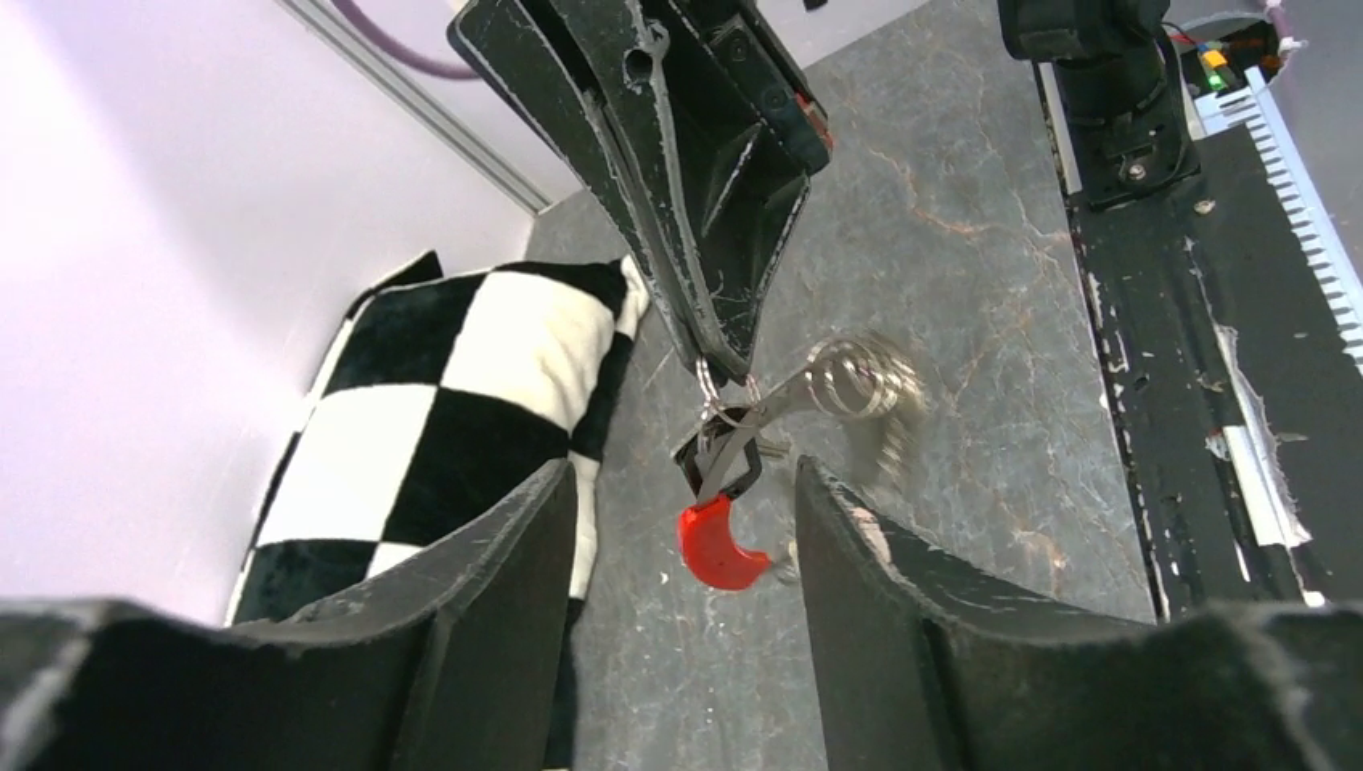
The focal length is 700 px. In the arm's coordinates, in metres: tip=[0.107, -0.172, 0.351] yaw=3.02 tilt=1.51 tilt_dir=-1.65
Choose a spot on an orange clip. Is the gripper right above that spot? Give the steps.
Orange clip: pixel (703, 545)
Spot straight below the gripper: (1076, 711)
Offset right in the image ≈ -0.021 m
Offset up in the image ≈ 0.001 m
Image right, in the arm's axes = (cos(yaw), sin(yaw)) = (cos(3.02), sin(3.02)) = (-0.993, 0.121)
Image up, in the arm's axes = (-sin(yaw), cos(yaw)) = (-0.121, -0.993)
Move = offset right × image right + offset up × image up = -0.021 × (-0.993, 0.121) + 0.001 × (-0.121, -0.993) = (0.021, -0.004) m
Goal = tip + move = (0.107, -0.172) + (0.021, -0.004) = (0.128, -0.176) m
Length of the move = √(0.021² + (-0.004)²) = 0.021 m
Lined up (within 0.02 m)? 0.021 ≥ 0.02, so no
